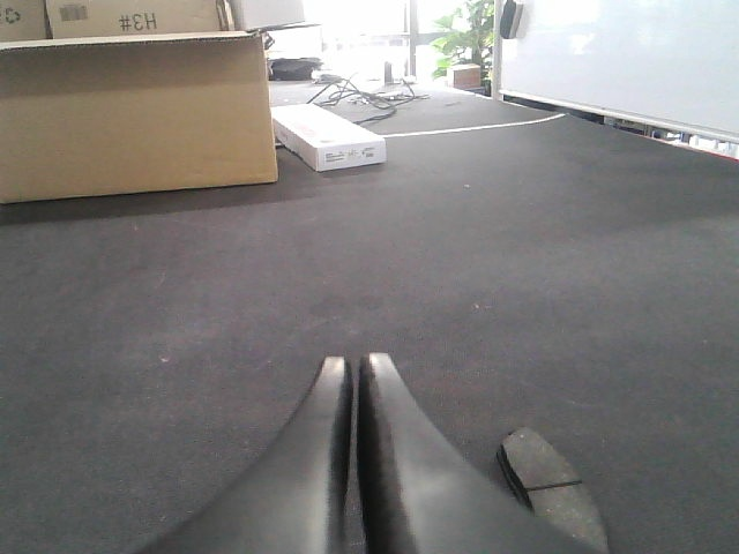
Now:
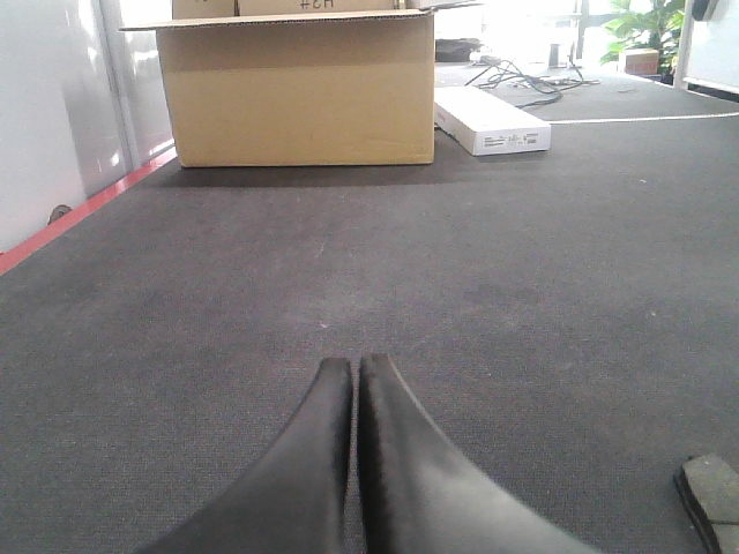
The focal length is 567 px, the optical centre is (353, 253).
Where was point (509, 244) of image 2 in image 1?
[351, 254]
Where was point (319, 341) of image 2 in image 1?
[159, 376]
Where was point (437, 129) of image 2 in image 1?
[280, 148]
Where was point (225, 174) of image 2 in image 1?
[51, 208]
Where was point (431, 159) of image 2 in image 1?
[275, 178]
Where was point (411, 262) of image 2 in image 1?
[256, 282]
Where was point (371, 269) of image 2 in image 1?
[215, 294]
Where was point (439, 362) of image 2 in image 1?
[284, 380]
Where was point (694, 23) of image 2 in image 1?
[502, 41]
